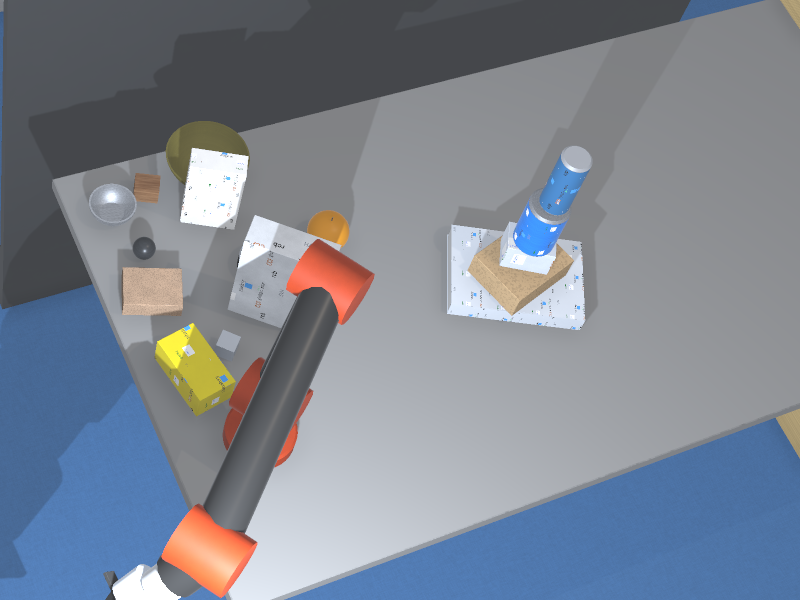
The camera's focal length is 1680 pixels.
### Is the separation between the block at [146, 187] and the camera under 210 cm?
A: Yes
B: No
B

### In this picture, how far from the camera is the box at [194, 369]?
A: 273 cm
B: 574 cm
A

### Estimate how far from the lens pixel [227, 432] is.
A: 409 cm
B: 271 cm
B

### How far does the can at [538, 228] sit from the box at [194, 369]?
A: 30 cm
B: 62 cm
B

